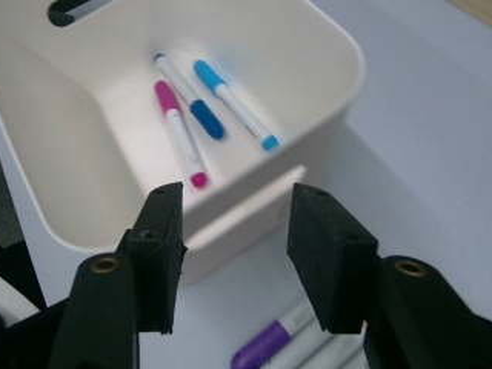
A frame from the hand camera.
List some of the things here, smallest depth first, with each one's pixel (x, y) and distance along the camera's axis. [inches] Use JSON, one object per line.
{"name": "purple marker", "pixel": [283, 329], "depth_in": 9.4}
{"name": "pink marker", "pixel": [191, 159], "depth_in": 12.1}
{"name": "light blue marker", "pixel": [199, 109], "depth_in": 12.9}
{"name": "light blue marker", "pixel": [205, 73], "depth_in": 13.7}

